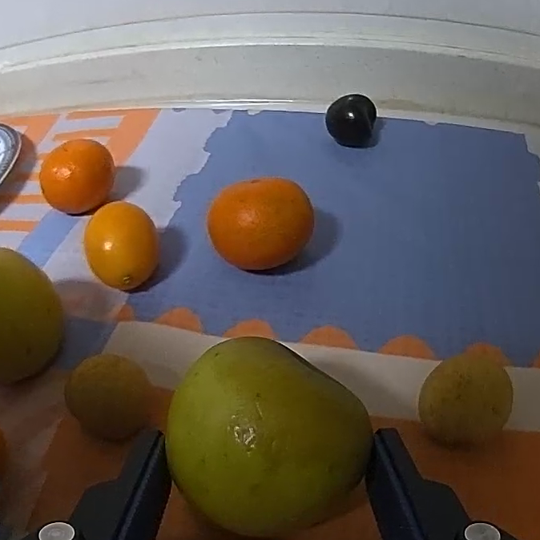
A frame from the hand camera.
| the large green citrus at pixel 267,437 aperture needed (centimeters) | 4.7 |
| lens-to-large green citrus at pixel 267,437 distance (centimeters) | 9.5 |
